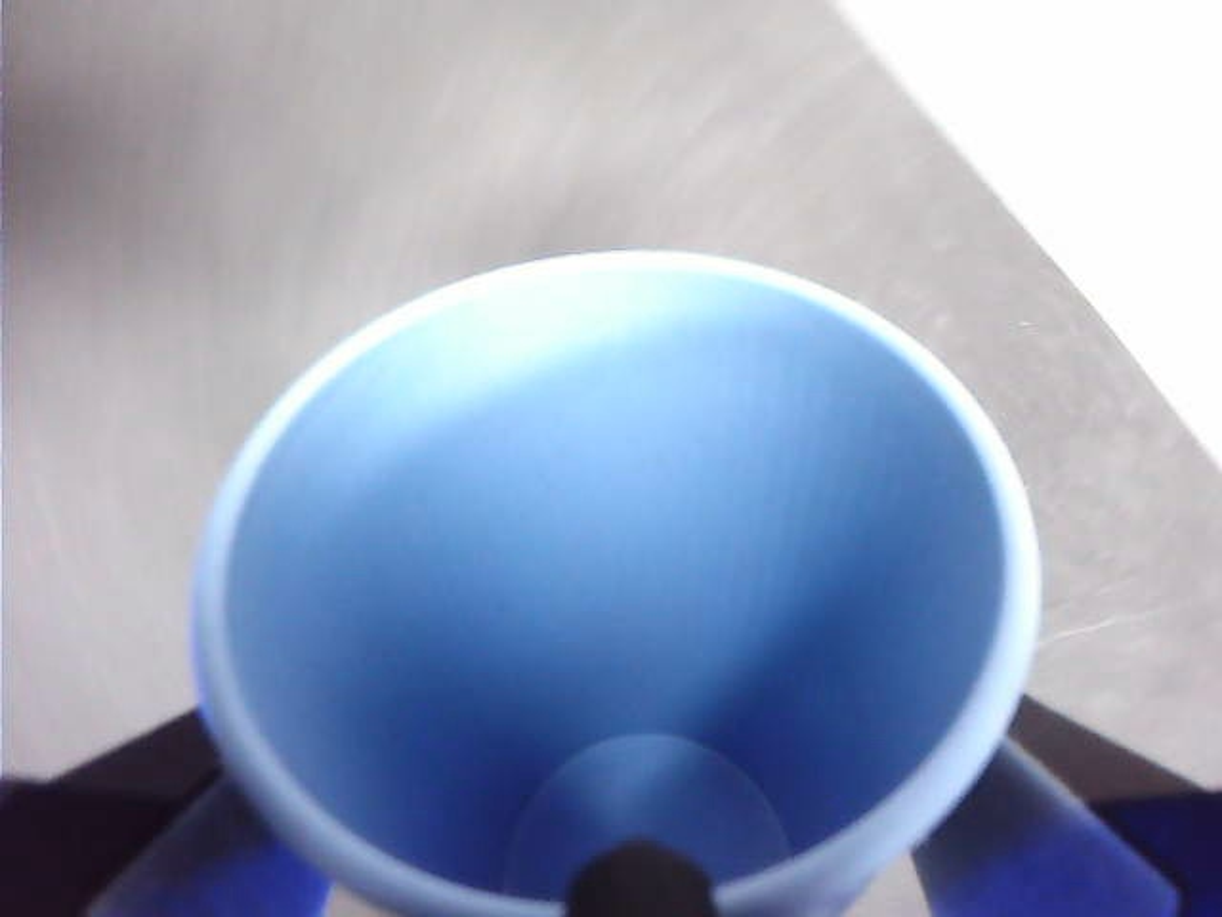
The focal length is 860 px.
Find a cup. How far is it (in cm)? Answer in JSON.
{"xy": [621, 545], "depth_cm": 13.2}
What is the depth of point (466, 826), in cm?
12.8
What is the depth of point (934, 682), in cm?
8.8
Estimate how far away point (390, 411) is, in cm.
10.1
